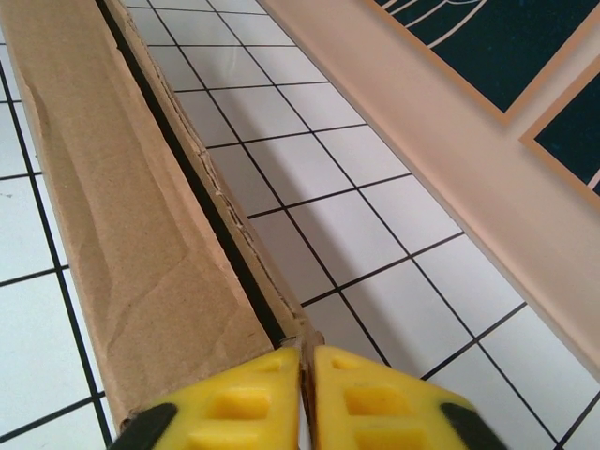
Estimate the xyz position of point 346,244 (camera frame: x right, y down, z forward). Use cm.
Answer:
(4.7, 1.5, 37.1)

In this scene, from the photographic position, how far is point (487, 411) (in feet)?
1.003

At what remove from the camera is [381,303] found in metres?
0.340

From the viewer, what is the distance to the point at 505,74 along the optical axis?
0.397 metres

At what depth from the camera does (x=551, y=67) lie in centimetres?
36.2

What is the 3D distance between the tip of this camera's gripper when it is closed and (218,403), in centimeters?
3.0

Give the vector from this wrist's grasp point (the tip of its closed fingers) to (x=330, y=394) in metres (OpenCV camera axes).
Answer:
(0.003, -0.005, -0.027)

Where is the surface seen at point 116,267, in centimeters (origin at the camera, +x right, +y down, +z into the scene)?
(-5.8, 1.2, 11.8)

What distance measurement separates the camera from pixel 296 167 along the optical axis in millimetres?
419

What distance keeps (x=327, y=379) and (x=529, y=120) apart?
42.2 centimetres

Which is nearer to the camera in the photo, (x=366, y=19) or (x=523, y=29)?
(x=523, y=29)

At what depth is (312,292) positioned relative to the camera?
32.5 centimetres

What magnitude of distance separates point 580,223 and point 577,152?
72 mm

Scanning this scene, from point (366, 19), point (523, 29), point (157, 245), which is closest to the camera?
point (157, 245)

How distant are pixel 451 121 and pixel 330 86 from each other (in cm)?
18.9

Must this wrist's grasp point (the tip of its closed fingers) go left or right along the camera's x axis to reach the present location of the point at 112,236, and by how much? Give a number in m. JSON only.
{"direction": "left", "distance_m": 0.065}

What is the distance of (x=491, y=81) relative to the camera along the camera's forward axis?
0.410m

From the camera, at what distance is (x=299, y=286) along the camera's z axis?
32.5 centimetres

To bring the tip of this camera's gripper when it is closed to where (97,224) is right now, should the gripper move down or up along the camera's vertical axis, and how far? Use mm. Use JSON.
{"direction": "up", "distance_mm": 36}

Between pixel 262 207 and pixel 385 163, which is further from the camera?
pixel 385 163

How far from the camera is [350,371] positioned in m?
0.075

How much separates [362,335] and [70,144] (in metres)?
0.254

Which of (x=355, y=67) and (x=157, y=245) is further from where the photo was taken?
(x=355, y=67)

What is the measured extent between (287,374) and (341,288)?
0.267m

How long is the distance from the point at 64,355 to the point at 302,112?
0.379 m

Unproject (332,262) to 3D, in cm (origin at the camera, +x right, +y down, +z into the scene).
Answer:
(3.1, 3.1, 35.2)

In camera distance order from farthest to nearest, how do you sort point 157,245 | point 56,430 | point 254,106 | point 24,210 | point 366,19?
1. point 366,19
2. point 254,106
3. point 24,210
4. point 56,430
5. point 157,245
